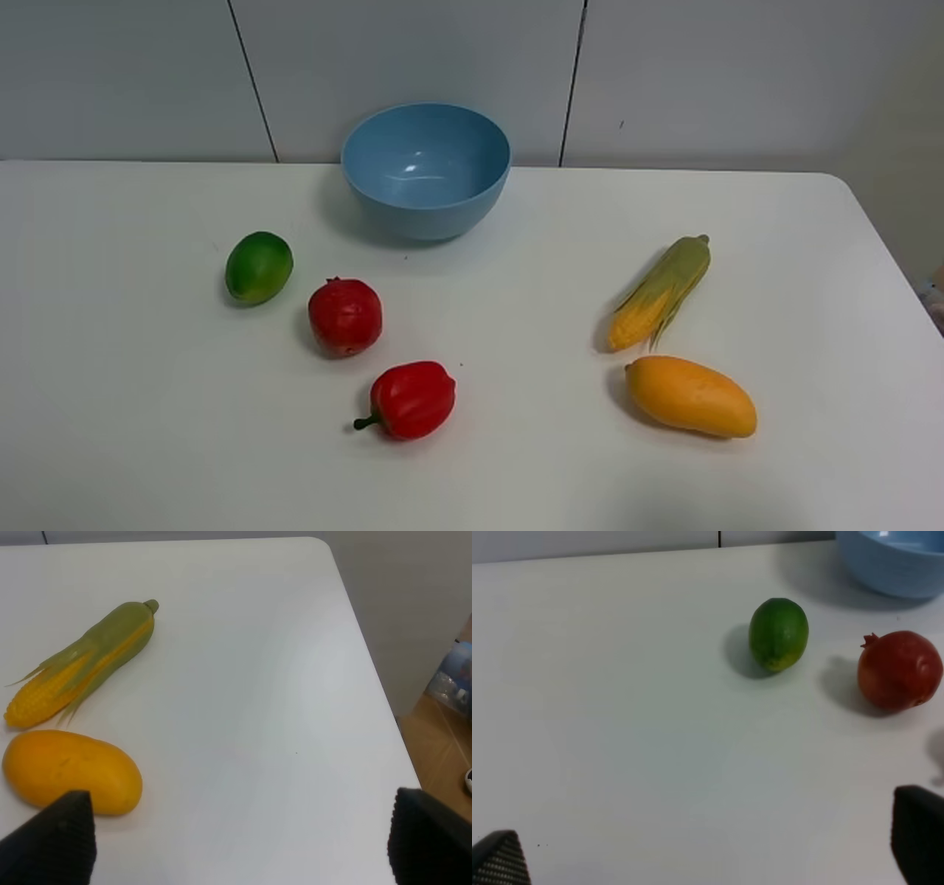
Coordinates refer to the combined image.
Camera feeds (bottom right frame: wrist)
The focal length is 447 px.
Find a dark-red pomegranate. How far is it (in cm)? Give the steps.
Pixel: (899, 670)
Opposite edges: (896, 631), (904, 710)
Size in pixels = √((904 - 896)² + (710 - 631)²) = 79 px
Real size ≈ 7.3 cm
Distance = focal length × real size / size in pixels = 447 × 7.3 / 79 = 41.3 cm
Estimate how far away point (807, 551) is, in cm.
63.7
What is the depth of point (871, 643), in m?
0.429
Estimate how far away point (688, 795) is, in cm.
39.0
